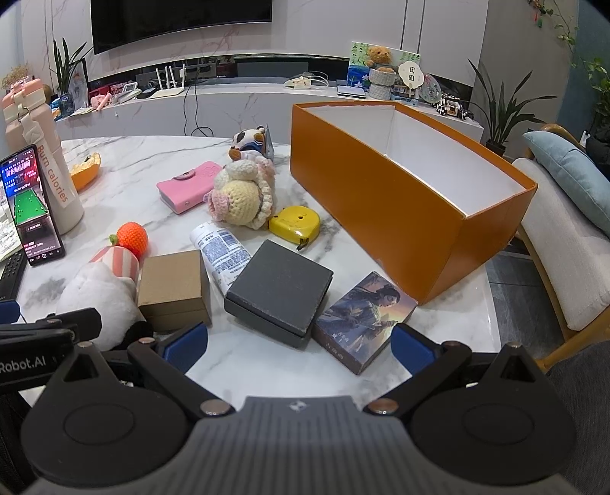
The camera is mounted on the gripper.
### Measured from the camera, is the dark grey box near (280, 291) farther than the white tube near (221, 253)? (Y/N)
N

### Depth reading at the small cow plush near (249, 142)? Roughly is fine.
The small cow plush near (249, 142) sits 16 in from the camera.

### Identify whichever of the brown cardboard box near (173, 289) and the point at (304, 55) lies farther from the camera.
For the brown cardboard box near (173, 289) versus the point at (304, 55), the deeper object is the point at (304, 55).

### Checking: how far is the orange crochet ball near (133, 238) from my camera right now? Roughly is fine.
Judging by eye, the orange crochet ball near (133, 238) is 11 in from the camera.

